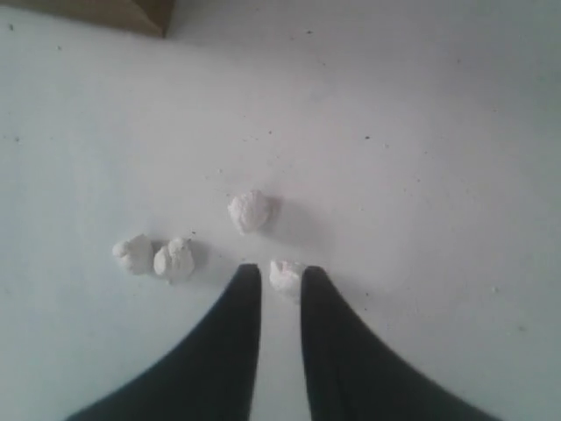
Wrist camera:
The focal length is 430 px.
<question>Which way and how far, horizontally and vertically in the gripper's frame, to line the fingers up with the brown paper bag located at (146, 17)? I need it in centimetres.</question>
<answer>6.0 centimetres to the left, 7.7 centimetres up</answer>
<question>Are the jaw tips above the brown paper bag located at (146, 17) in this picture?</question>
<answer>no</answer>
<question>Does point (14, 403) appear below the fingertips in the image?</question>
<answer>yes</answer>
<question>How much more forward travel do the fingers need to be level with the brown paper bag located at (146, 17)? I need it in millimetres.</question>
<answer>119 millimetres</answer>
